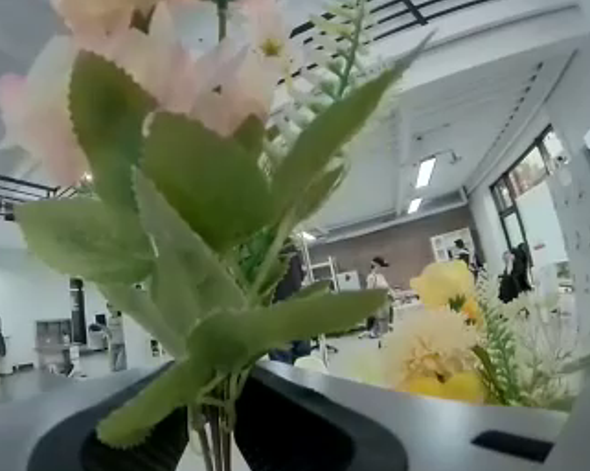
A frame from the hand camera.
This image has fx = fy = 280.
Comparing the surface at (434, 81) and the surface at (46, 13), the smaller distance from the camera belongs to the surface at (434, 81).
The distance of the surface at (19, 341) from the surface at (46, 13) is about 6.15 m.
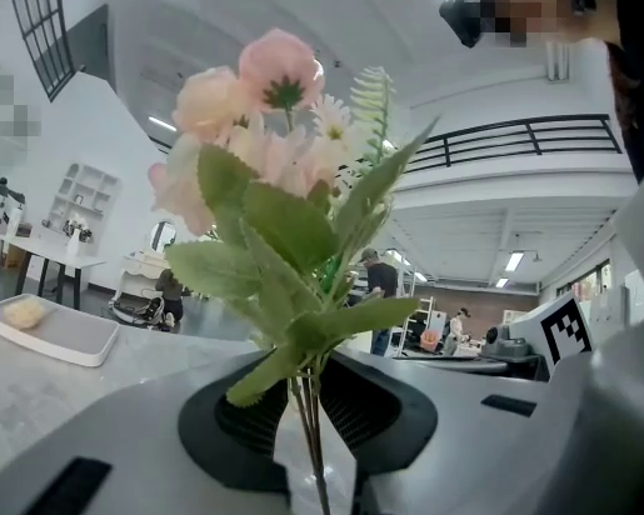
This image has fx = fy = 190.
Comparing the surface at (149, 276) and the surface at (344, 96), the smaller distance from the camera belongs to the surface at (149, 276).
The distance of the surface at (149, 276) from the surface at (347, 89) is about 5.69 m.
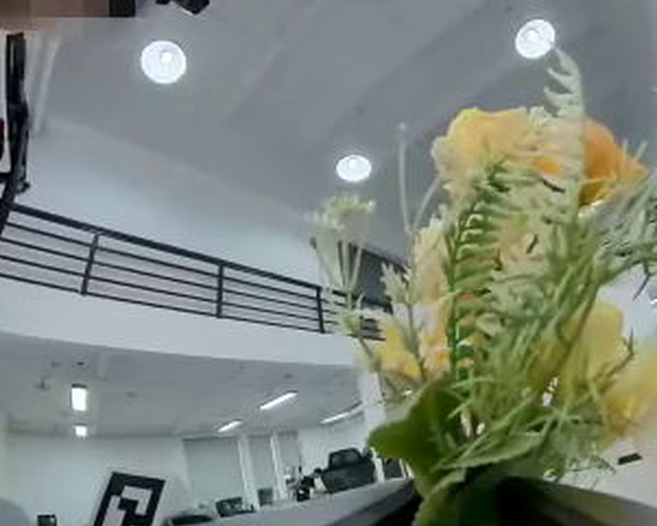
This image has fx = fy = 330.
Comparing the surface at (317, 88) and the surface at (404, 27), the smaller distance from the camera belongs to the surface at (404, 27).
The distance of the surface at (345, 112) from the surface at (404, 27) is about 1.63 m.
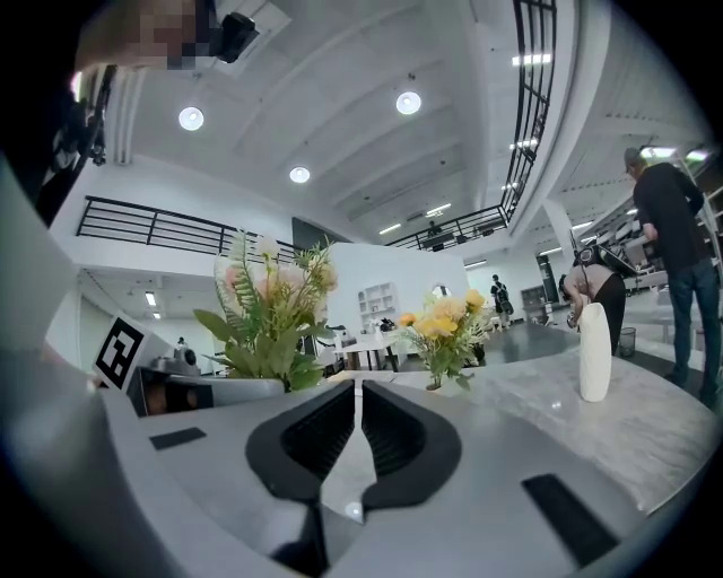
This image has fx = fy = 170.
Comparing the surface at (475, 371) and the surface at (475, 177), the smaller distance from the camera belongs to the surface at (475, 371).
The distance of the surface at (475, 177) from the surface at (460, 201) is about 1.62 m.
